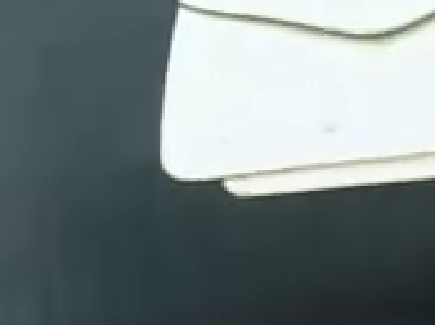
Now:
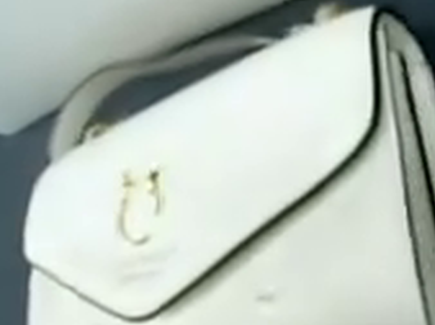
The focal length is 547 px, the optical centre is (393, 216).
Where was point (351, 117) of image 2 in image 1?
out of view
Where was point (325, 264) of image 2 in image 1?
out of view
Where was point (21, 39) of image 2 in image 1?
out of view
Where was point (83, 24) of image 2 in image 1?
out of view
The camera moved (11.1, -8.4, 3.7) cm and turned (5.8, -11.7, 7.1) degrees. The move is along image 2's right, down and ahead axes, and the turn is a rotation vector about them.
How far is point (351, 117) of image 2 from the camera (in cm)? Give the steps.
In image 1: out of view, so can't triangulate
Depth ≈ 14.7 cm
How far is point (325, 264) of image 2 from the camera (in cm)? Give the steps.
In image 1: out of view, so can't triangulate
Depth ≈ 14.8 cm
